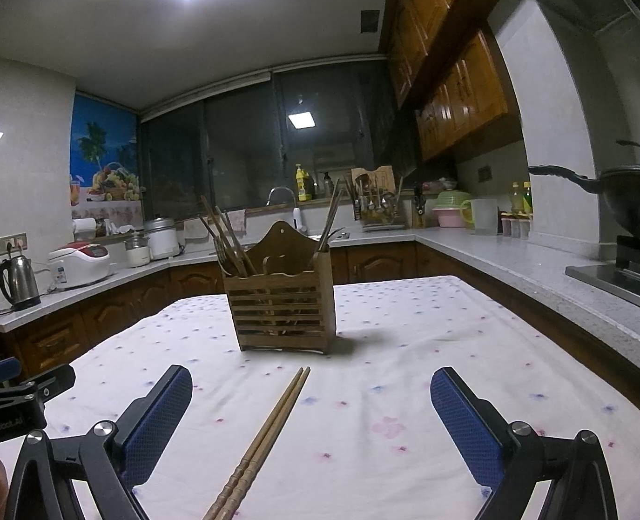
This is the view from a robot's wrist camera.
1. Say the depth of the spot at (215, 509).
Close to 13.4 centimetres.
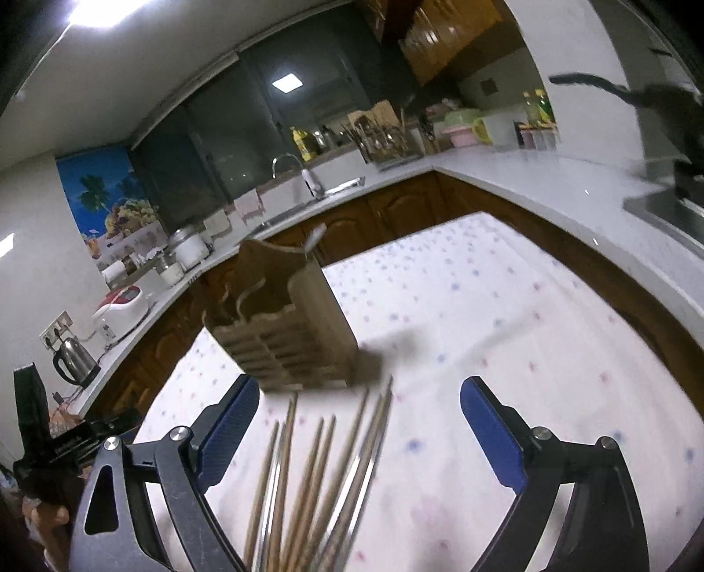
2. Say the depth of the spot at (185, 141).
Close to 163.4 centimetres.
